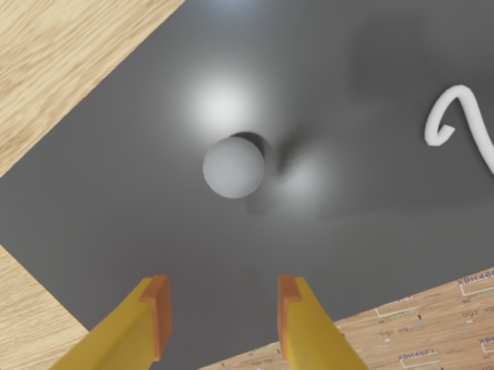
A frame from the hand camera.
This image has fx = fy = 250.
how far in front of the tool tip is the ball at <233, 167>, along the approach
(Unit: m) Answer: 0.056 metres
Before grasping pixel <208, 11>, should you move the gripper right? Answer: nope
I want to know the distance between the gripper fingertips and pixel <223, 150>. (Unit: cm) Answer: 8.8 centimetres
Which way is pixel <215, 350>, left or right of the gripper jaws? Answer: left
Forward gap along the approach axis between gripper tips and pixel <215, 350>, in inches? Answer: 5.5 inches
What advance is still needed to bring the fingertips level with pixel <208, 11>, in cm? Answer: 8.4 centimetres
